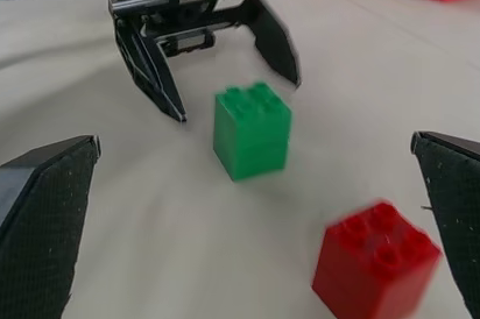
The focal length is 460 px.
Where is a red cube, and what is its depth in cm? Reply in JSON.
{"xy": [375, 268], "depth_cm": 15.4}
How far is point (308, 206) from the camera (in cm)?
22.5
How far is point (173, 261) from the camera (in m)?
0.19
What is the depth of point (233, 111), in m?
0.23
